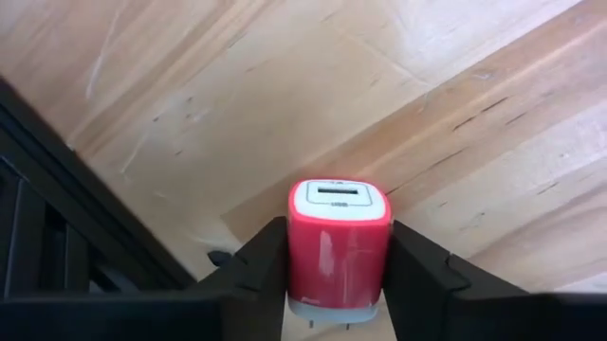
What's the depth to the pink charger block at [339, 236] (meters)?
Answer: 0.082 meters
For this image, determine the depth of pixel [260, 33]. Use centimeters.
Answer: 8.3 centimeters
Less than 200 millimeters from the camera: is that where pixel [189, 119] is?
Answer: Yes
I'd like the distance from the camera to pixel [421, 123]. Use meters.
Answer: 0.089 meters
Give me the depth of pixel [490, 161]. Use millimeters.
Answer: 91 millimeters
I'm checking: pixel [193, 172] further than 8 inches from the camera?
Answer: No
